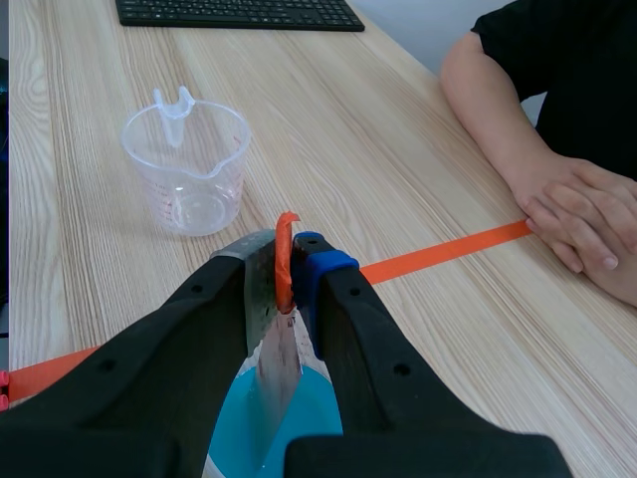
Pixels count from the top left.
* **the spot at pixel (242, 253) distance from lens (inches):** 4
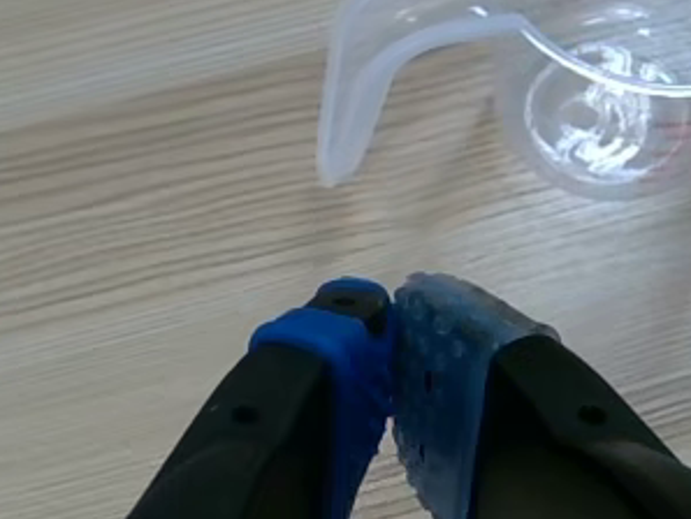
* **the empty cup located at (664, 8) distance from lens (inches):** 12
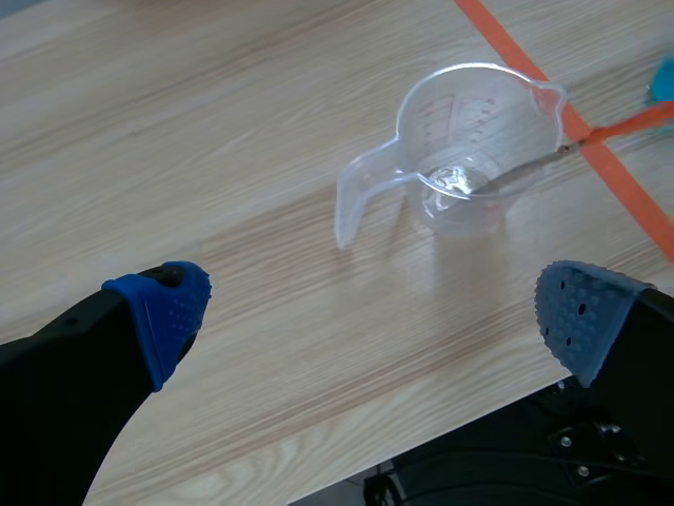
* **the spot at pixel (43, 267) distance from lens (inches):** 14
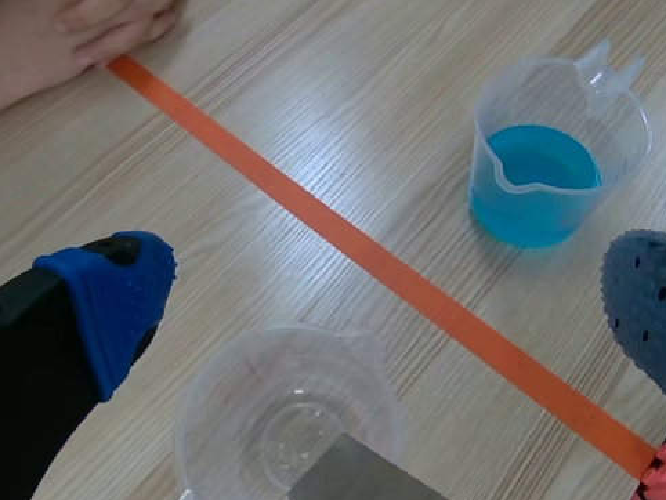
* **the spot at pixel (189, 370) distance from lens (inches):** 13
